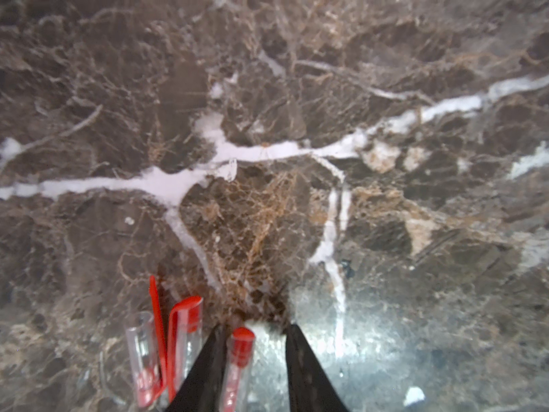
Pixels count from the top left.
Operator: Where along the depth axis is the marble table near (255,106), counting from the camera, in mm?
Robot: 86
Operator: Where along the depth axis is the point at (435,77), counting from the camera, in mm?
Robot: 92
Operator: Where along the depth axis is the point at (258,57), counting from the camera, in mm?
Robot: 83
